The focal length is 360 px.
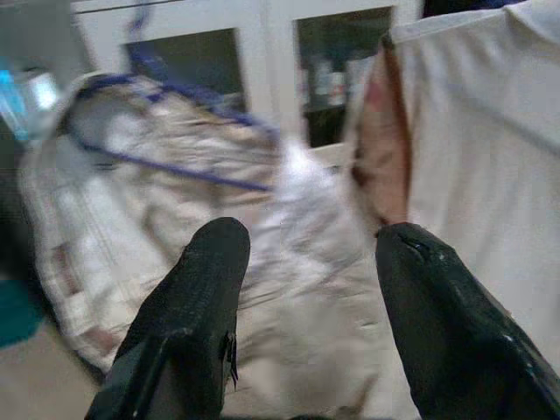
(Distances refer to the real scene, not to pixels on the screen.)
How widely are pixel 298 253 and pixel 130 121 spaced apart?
19.7 cm

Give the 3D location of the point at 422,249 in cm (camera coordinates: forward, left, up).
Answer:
(7.8, -3.0, -0.9)

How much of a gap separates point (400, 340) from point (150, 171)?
0.32 meters

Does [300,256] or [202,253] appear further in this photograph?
[300,256]

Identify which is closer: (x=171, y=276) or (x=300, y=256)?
(x=171, y=276)

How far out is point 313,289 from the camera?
32.3 centimetres

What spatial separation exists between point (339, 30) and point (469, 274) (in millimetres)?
897

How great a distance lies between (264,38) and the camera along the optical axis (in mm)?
808

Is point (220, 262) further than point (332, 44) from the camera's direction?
No

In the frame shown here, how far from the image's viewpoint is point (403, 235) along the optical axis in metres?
0.09

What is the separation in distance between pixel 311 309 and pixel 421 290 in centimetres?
27.7

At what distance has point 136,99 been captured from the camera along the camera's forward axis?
32.0 cm

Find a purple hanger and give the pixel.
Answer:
[171,168]

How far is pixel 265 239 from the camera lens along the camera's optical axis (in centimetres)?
27.5

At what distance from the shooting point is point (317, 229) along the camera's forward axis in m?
0.29

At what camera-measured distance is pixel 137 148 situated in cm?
34.0

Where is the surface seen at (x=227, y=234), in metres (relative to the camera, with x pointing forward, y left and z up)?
(0.091, 0.014, -0.006)

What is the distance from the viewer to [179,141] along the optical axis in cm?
32.0
